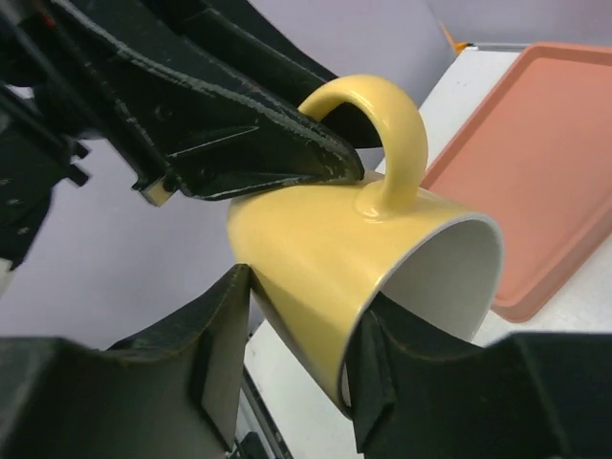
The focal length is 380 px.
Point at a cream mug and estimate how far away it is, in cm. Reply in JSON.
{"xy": [323, 248], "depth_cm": 11.0}
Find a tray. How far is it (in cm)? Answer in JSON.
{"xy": [528, 162], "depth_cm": 48.1}
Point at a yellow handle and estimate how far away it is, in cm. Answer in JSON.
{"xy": [387, 105], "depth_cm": 9.3}
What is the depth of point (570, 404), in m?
0.030
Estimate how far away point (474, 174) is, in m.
0.525
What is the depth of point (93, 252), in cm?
55.8
